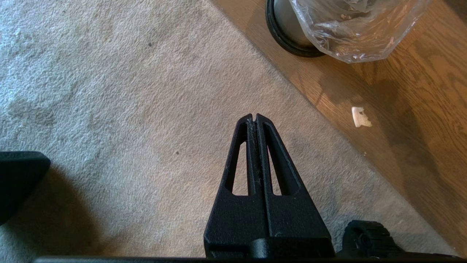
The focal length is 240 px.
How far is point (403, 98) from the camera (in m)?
0.616
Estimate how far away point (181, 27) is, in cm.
59.4
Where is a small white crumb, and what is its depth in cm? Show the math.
Pixel: (361, 117)
Opposite edges: (357, 107), (363, 125)
Size in pixels = √((363 − 357)² + (125 − 107)²) = 19 px
Actual size ≈ 5.2 cm
Depth = focal length × actual size / size in pixels = 240 × 5.2 / 19 = 65.7 cm
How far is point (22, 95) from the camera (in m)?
0.600
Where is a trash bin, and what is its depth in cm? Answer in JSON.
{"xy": [288, 29], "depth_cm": 54.2}
